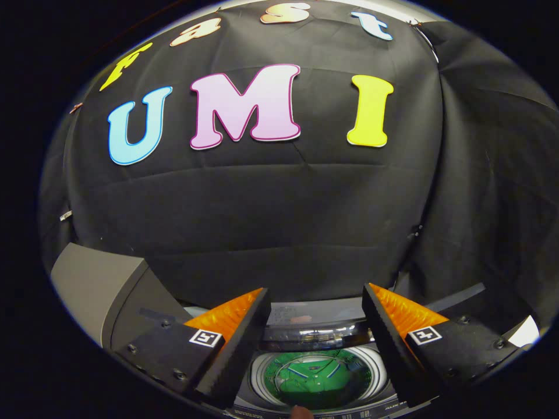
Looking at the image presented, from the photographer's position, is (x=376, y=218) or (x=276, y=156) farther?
(x=376, y=218)

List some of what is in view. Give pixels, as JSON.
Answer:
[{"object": "green cloth garment", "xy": [312, 381]}]

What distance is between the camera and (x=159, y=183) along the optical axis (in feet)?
1.91

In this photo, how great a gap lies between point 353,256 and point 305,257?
0.21m

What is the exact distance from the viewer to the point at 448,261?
52.5 centimetres

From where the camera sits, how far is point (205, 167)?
58.0 cm

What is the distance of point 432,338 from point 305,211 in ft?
2.00

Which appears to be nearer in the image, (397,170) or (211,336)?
(211,336)

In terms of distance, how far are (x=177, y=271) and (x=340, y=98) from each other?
3.332ft

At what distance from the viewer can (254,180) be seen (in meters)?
0.60

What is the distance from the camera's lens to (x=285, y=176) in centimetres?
59.8

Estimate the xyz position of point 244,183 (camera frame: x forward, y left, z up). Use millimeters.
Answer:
(606, 116, 97)

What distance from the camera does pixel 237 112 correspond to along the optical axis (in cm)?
50.6

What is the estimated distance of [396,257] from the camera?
0.76 m

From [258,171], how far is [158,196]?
0.40 metres

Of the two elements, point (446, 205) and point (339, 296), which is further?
point (339, 296)

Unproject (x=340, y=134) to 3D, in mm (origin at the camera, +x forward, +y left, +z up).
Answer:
(538, -183, 277)

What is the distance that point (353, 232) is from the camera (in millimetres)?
689
